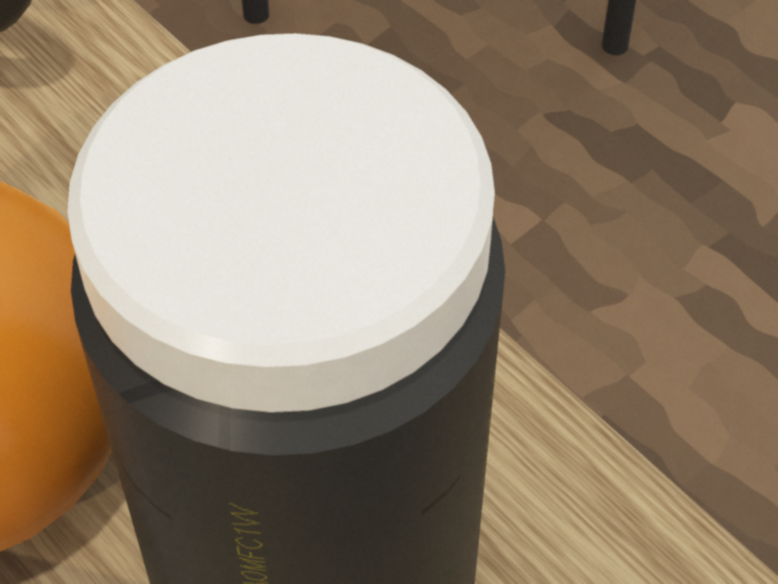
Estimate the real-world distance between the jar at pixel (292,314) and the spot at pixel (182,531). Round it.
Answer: 6 cm or so.
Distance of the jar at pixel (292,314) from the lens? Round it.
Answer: Estimated at 20 cm.
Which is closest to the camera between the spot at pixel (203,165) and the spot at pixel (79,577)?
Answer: The spot at pixel (203,165), it seems.
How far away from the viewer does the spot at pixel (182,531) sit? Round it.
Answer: 24 cm from the camera.
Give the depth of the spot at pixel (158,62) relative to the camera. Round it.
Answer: Approximately 41 cm.
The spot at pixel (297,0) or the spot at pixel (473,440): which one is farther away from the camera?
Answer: The spot at pixel (297,0) is further.
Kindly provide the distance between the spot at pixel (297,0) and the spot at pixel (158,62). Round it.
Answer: approx 134 cm
